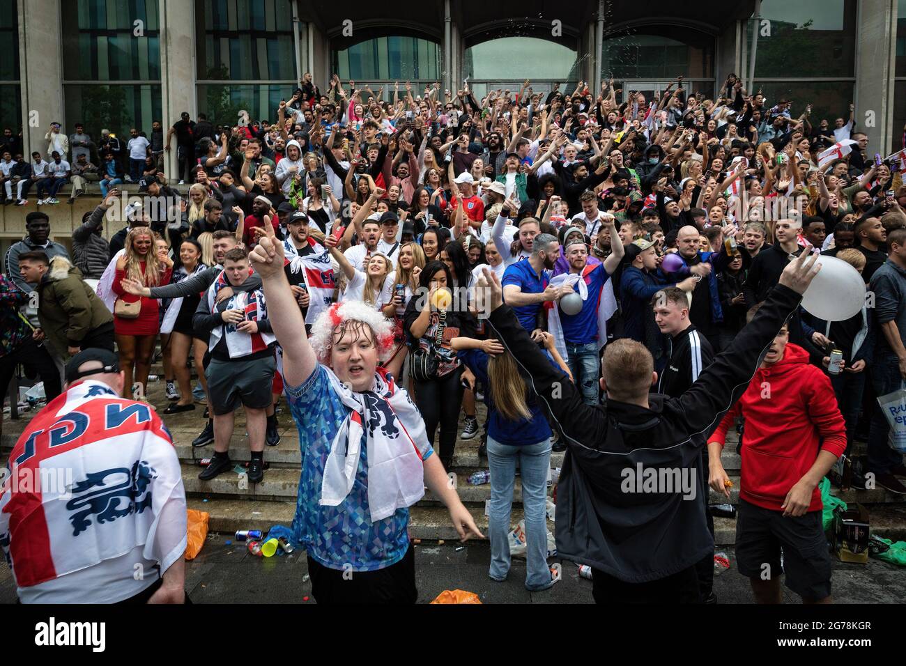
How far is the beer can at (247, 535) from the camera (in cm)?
484.0
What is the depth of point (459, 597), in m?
3.69
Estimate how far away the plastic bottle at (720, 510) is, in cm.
502.3
